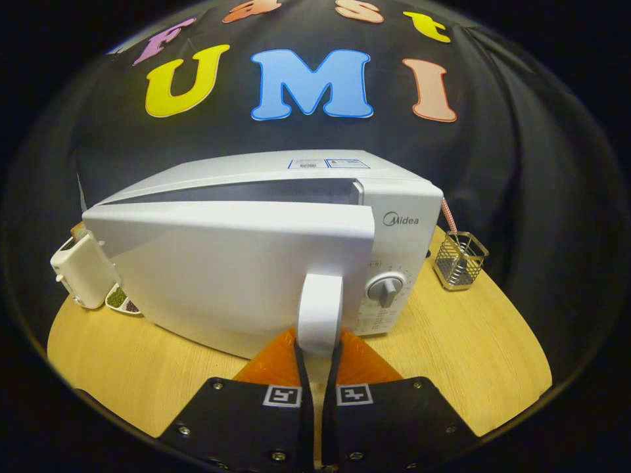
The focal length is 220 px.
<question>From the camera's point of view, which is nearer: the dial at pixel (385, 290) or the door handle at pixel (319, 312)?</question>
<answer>the door handle</answer>
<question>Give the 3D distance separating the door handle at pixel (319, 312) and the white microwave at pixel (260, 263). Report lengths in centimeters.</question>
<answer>Close to 4.9 centimeters.</answer>
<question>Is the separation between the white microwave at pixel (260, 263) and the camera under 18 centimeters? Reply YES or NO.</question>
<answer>YES.</answer>
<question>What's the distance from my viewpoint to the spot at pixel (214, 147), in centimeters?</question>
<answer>That's 53.8 centimeters.</answer>
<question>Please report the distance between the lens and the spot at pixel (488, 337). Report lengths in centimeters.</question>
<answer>Approximately 24.4 centimeters.</answer>
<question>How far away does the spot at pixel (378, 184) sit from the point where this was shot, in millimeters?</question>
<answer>156 millimeters or so.</answer>
